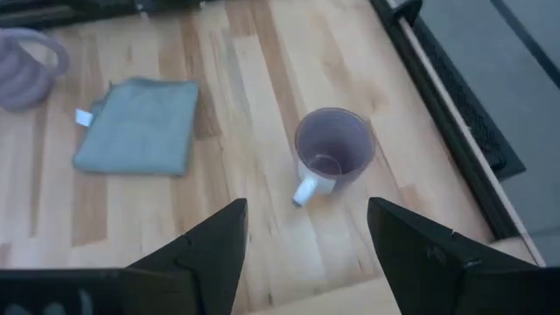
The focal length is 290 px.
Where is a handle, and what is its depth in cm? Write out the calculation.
Position in the image: (308, 186)
Endpoints: (296, 206), (313, 178)
Size in the image = √((313 - 296)² + (206 - 178)²) = 33 px
Actual size ≈ 3.6 cm
Depth = focal length · actual size / size in the image = 290 · 3.6 / 33 = 31.6 cm
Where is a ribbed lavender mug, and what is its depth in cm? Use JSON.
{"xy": [335, 147], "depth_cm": 37.7}
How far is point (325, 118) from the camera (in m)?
0.332
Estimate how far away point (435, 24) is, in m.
1.712
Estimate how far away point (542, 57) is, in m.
1.612
